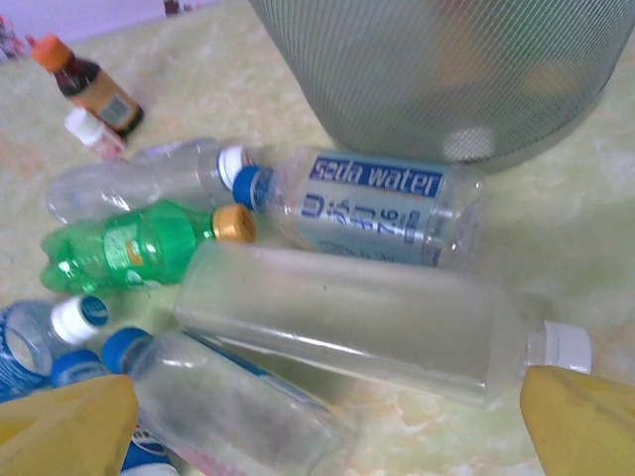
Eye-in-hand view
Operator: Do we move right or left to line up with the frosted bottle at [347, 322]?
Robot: right
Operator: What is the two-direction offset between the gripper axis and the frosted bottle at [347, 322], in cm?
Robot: 1.1 right, 3.9 down
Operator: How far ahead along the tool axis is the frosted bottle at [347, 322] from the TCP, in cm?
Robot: 7.8
